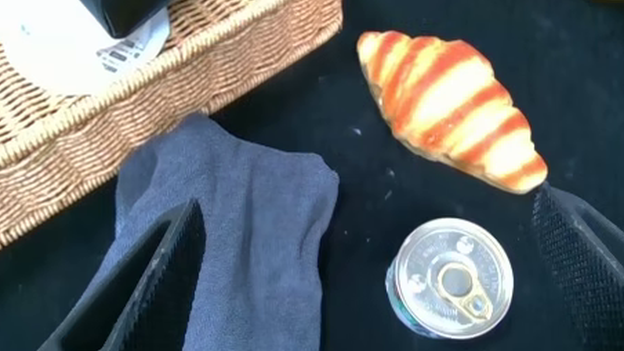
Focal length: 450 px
| the croissant width (real) | 7 centimeters. |
| the croissant length estimate | 12 centimeters. |
| the croissant observed depth | 28 centimeters. |
